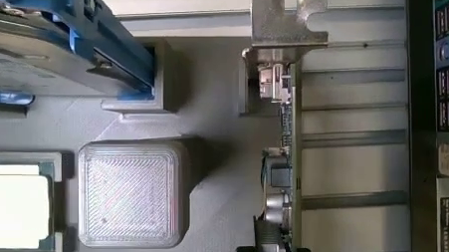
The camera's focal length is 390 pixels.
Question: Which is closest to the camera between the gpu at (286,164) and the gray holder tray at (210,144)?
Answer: The gpu is nearer the lens.

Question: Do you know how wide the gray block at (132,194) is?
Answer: Close to 2.9cm.

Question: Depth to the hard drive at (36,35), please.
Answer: Maybe 10.9cm.

